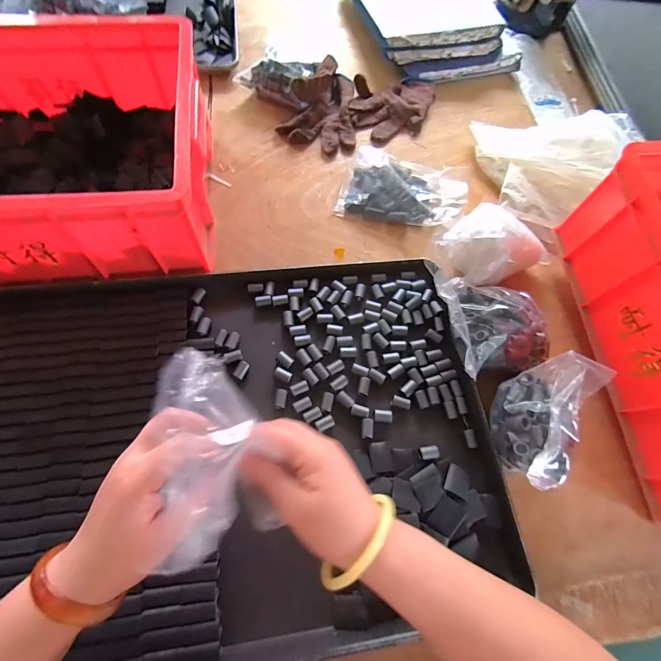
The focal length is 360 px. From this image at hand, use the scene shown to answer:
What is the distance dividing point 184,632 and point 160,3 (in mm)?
1027

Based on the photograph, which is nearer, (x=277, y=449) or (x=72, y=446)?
(x=277, y=449)

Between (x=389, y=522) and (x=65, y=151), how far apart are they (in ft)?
2.008

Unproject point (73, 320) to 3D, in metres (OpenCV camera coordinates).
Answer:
(-0.305, -0.012, 0.423)

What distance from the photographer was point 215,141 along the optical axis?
0.572 metres

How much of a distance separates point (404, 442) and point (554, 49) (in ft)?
3.019

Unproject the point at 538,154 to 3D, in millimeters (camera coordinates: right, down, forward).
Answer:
(341, -289, 586)

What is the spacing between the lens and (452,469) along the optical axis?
38.8cm

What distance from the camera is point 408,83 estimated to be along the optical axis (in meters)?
0.653

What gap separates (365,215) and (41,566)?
504 mm

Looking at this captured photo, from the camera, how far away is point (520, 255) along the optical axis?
1.494 ft

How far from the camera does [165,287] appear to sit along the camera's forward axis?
0.443 meters

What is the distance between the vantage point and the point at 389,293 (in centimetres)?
46.8

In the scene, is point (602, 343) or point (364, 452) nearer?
point (364, 452)

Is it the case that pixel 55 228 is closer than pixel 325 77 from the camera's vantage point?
Yes

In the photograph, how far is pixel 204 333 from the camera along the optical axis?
1.428 ft

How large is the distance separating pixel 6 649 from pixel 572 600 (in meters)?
0.485

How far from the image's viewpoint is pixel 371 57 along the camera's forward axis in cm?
74.0

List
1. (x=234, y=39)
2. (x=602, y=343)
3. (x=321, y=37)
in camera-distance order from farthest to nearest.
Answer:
(x=321, y=37) > (x=234, y=39) > (x=602, y=343)

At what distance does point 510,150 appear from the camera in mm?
589

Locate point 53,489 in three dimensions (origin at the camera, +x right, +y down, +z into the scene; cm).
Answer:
(-27.1, 15.6, 34.9)

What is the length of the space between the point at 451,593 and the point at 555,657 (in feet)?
0.242

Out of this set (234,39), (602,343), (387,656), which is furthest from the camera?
(234,39)
